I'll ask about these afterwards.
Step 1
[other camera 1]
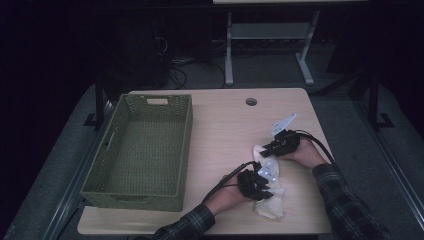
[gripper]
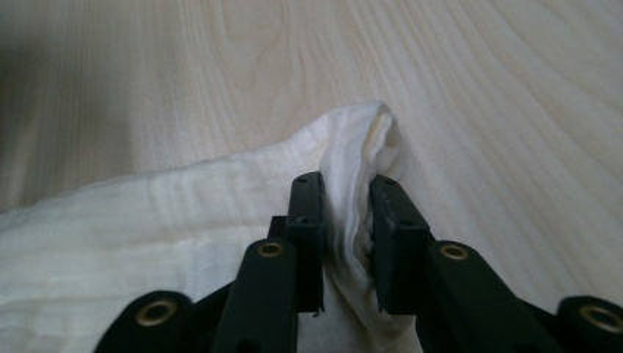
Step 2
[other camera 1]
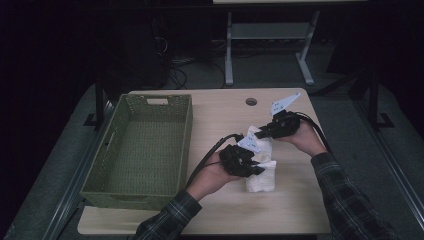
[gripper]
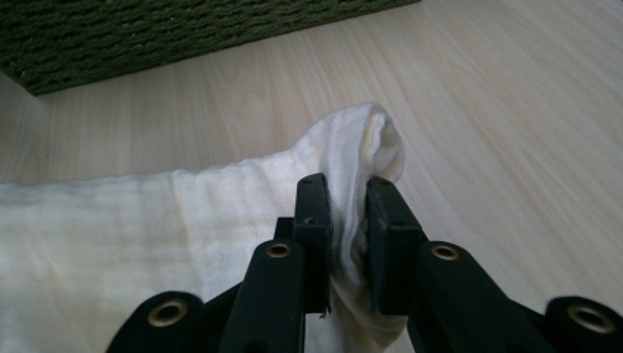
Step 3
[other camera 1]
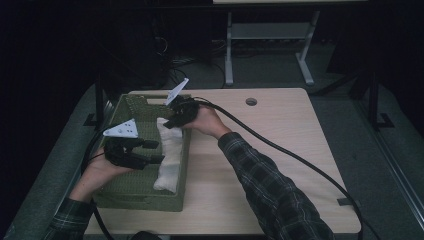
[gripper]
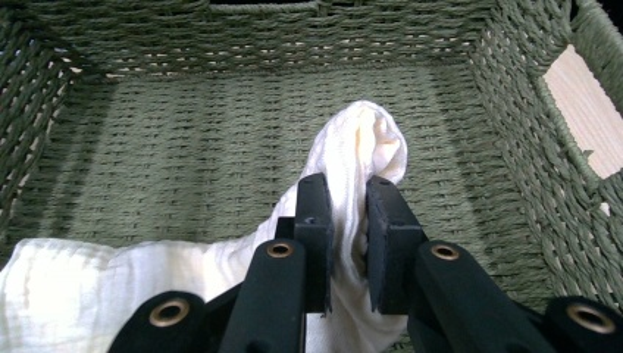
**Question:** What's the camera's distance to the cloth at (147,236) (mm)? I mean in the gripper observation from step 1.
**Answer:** Roughly 98 mm

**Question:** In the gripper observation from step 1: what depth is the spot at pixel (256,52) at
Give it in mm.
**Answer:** Roughly 149 mm

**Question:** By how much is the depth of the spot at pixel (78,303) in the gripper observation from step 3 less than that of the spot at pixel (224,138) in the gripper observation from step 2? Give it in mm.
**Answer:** 67 mm

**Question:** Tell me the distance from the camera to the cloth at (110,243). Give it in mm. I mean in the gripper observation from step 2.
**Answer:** Roughly 88 mm

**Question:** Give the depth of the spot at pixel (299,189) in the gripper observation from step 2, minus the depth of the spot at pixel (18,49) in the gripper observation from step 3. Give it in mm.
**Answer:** -161 mm

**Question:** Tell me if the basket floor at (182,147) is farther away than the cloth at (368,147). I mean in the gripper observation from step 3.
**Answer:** Yes

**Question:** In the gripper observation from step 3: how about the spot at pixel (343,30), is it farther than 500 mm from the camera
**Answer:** No

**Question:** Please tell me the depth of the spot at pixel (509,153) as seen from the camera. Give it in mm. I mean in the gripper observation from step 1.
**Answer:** Roughly 121 mm

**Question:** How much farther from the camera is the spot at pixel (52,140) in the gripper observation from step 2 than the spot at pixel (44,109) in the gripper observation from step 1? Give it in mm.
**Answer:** 112 mm

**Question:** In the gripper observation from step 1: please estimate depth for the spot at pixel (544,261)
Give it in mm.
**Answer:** Roughly 106 mm

